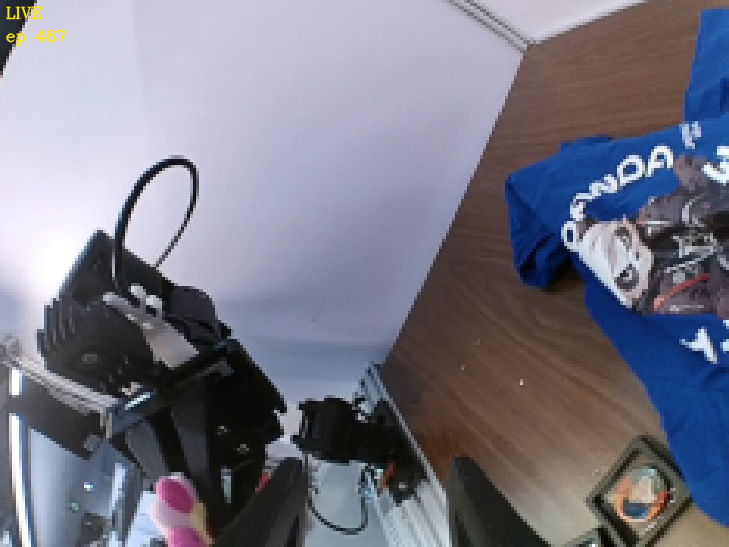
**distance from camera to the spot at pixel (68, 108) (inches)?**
19.4

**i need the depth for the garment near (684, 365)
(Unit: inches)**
8.1

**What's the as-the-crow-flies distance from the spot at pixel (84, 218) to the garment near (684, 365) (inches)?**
32.0

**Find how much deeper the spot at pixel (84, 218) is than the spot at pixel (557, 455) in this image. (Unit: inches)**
9.9

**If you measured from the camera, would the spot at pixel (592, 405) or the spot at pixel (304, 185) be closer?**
spot at pixel (592, 405)

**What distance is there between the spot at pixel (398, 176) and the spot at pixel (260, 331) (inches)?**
14.2

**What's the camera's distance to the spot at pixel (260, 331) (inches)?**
25.9

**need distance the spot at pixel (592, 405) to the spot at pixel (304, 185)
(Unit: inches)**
20.5

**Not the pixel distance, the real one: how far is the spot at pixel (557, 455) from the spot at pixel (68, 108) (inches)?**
33.6

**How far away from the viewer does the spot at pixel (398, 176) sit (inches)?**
25.7

